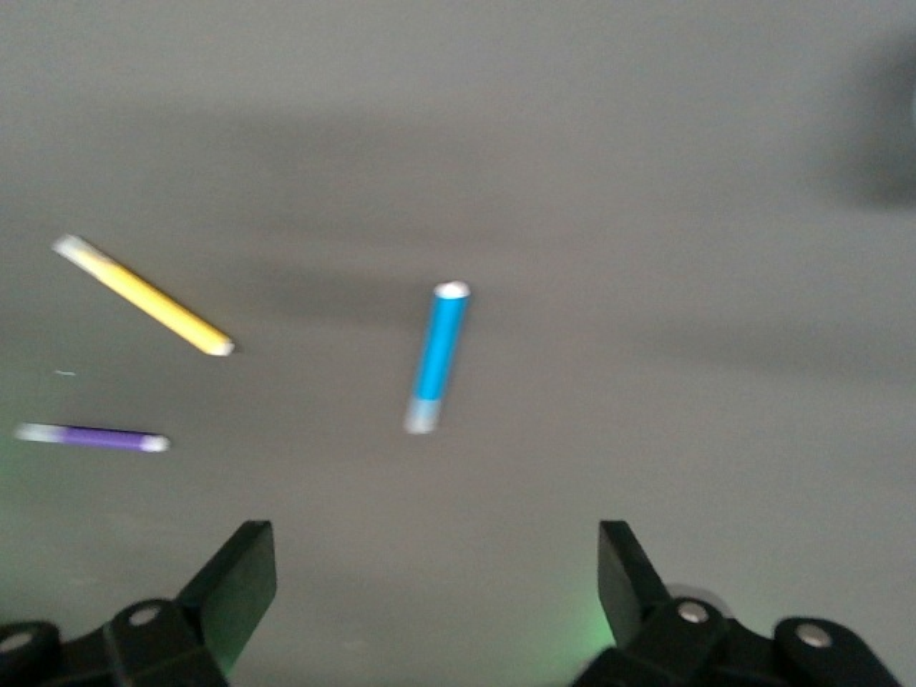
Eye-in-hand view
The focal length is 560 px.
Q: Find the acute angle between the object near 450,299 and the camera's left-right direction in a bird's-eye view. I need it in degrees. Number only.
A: 77
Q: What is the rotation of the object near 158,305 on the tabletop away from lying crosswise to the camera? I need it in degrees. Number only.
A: 38
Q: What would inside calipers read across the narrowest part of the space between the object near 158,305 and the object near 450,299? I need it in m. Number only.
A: 0.138
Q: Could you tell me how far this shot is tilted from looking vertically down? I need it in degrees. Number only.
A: 35
